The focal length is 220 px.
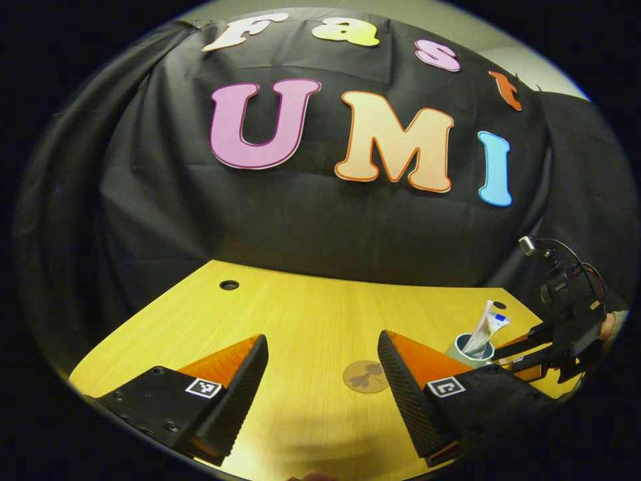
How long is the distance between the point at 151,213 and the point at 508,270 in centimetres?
134.1

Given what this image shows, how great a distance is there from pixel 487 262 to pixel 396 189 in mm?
480

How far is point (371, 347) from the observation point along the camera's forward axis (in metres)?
0.37

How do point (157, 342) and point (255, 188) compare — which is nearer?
point (157, 342)

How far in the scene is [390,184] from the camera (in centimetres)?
55.1

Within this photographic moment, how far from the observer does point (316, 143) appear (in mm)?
511

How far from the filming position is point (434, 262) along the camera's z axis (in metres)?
0.63

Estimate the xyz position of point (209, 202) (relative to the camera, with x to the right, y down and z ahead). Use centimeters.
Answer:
(-33.5, -13.2, 57.8)

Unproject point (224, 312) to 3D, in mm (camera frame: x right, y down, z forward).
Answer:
(-222, 184, 428)

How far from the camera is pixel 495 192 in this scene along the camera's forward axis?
20.83 inches

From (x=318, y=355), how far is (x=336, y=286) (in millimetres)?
298

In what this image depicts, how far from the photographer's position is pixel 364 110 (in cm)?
47.1

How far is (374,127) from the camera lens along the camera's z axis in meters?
0.49

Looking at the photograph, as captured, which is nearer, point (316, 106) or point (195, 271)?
point (316, 106)

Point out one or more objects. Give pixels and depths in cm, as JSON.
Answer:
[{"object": "cup", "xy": [470, 349], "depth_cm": 24.4}, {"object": "coaster", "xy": [365, 376], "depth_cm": 28.9}]

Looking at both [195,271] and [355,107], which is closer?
[355,107]

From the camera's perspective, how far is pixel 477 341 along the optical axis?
23.9 centimetres

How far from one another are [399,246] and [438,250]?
141 millimetres
